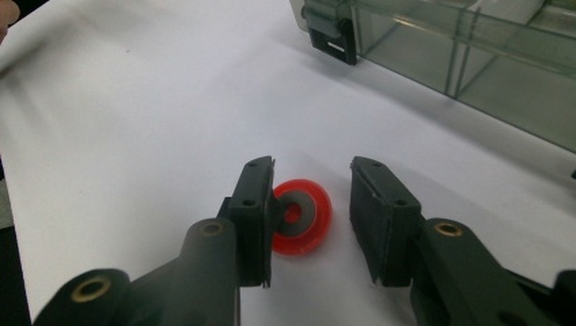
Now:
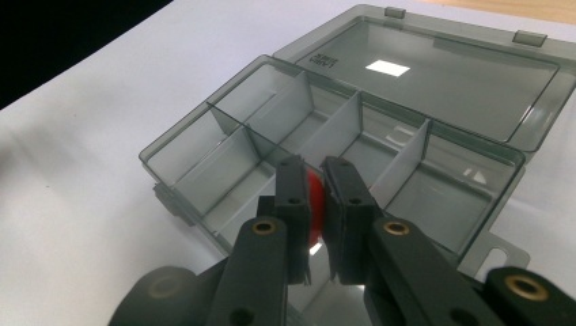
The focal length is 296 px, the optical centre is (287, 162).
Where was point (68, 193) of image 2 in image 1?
[150, 53]
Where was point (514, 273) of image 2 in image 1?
on the gripper
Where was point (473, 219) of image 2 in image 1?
out of view
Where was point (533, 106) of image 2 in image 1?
out of view
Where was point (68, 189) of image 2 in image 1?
[149, 49]
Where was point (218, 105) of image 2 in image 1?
out of view
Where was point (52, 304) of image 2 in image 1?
[154, 169]
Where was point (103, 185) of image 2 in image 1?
[196, 39]
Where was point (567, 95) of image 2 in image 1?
out of view
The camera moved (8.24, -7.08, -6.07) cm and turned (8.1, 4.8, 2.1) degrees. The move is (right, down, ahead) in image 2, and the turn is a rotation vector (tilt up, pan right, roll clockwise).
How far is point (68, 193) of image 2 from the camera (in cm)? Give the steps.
In image 1: (150, 53)
Lens distortion: small
With the camera's turn undone = (150, 53) rotated by (-8.1, -4.8, -2.1) degrees = (122, 100)
Shift in y = 100 − 193 = -93 px
Pixels from centre = 100 − 162 = -62 px
Depth = (focal length × move down − pixels from centre × move ahead) / shift = (296 × (-7.08) − (-62) × (-6.07)) / (-93) = (-2095.68 − 376.34) / (-93) = -2472.02 / (-93) = 26.6 cm
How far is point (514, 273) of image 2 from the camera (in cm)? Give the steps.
In image 1: it moves with the camera, so can't triangulate
Depth ≈ 5.5 cm
